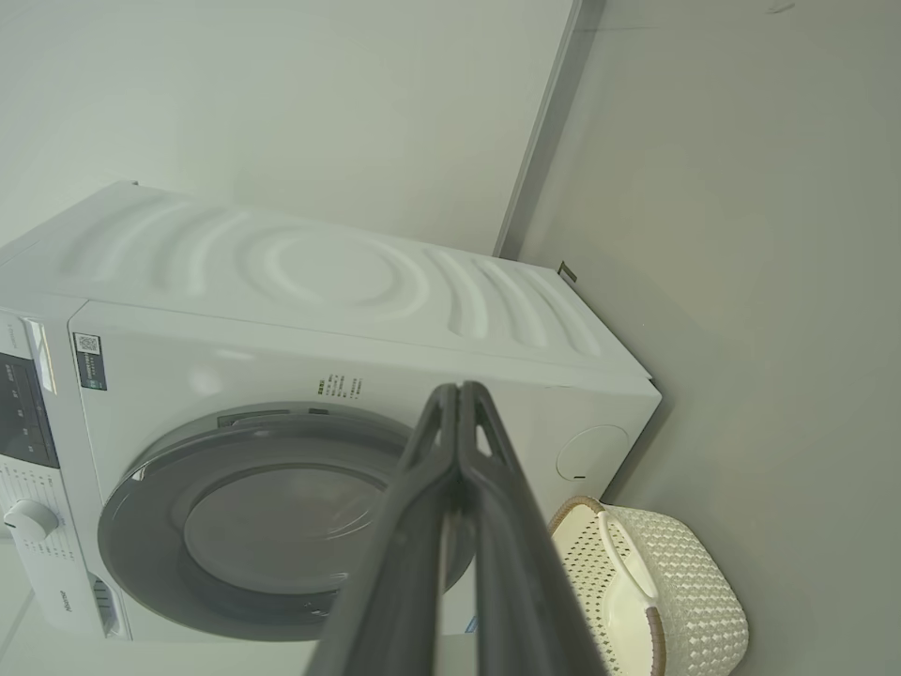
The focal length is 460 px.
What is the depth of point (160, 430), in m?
0.487
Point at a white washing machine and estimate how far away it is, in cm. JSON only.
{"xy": [207, 348], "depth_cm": 44.7}
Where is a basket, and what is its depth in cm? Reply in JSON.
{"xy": [658, 602], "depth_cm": 44.0}
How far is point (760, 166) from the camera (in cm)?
55.4
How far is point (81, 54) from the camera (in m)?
0.808
